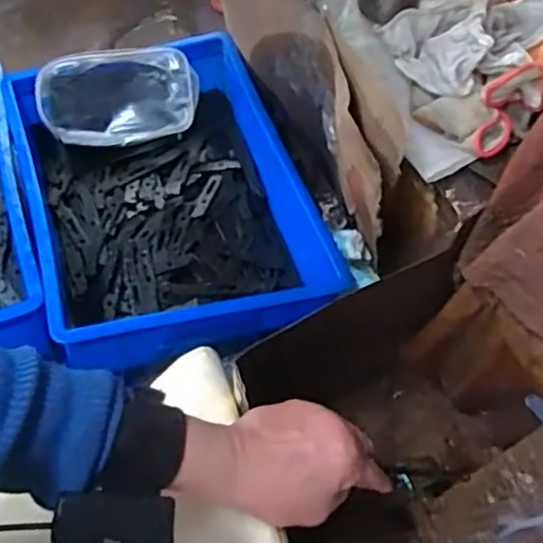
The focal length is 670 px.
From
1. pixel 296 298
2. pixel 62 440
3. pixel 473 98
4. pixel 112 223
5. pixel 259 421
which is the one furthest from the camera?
pixel 112 223

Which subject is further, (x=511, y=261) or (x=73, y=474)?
(x=511, y=261)

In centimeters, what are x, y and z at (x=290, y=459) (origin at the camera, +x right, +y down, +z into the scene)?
(1.3, 12.5, 47.0)

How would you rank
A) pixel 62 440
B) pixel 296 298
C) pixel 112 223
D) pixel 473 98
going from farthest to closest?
pixel 112 223 → pixel 296 298 → pixel 473 98 → pixel 62 440

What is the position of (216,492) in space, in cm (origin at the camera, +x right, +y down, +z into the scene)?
(-3.6, 14.1, 45.7)

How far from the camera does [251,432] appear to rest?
480 millimetres

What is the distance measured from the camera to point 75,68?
2.680 ft

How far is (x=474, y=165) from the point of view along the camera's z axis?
1.978 feet

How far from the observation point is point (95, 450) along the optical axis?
1.387ft

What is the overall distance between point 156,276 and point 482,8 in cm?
45.2

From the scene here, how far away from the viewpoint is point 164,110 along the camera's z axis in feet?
2.779

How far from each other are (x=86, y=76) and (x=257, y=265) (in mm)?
321

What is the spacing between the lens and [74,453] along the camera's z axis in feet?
1.373

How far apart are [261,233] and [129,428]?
431 millimetres

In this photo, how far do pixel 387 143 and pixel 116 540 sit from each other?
1.216ft

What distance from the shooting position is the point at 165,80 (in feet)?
2.749

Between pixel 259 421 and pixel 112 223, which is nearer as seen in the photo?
pixel 259 421

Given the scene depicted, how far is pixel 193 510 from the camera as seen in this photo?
1.656 ft

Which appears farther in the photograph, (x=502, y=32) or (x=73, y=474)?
(x=502, y=32)

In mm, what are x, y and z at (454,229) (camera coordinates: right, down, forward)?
(167, -40, 608)

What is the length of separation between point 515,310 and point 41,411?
34.2 cm

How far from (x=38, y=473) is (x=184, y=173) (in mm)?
513

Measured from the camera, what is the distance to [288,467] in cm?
46.7
